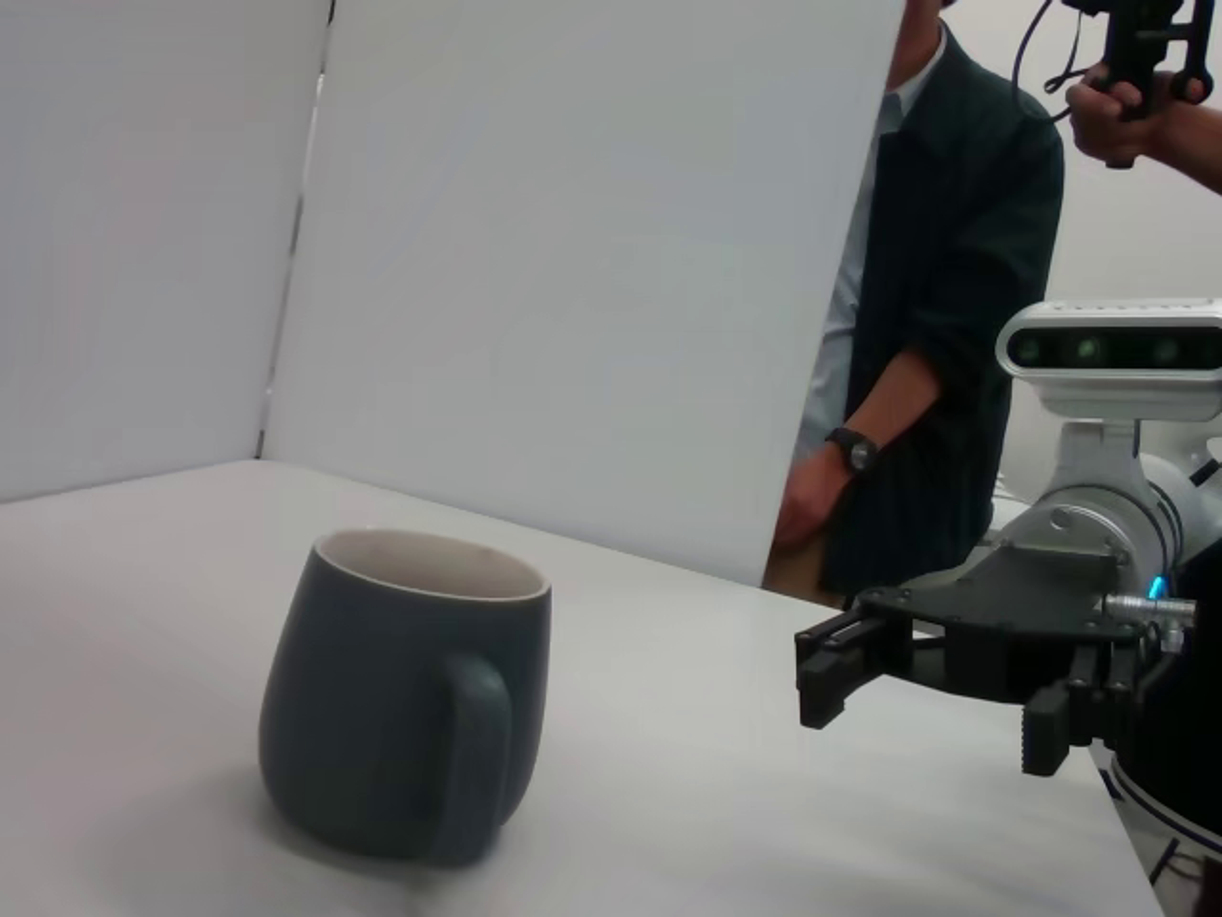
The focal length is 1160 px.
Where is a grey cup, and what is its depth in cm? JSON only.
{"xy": [401, 725], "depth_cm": 35.9}
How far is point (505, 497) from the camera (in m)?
0.86
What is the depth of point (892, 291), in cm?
147.0
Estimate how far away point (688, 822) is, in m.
0.43
